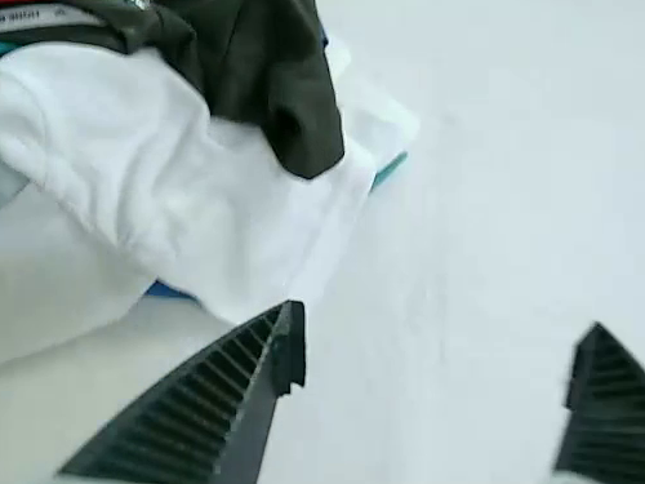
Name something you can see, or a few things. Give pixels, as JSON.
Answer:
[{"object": "white shirt", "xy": [170, 195]}]

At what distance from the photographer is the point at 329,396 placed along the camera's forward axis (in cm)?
28.6

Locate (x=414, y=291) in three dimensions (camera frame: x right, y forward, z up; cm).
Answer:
(5.0, 31.4, -2.7)

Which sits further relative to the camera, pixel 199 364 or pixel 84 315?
pixel 84 315

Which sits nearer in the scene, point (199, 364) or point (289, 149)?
point (199, 364)

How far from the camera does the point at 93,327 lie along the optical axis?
278 mm

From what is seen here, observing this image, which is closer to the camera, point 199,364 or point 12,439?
point 199,364

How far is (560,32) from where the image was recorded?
1.338 ft

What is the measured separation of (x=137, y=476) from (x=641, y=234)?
350mm

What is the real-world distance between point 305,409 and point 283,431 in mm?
14

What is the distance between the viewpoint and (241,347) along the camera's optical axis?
11.5 cm

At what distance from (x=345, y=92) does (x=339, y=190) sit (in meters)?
0.077

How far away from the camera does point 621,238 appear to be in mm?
348

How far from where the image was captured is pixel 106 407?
268mm

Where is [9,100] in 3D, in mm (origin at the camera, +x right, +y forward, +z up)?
(-119, 224, 54)

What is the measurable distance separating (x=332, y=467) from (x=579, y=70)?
0.308 meters

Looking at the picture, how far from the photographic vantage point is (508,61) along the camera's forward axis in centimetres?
38.9

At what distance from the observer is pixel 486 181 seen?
0.348m
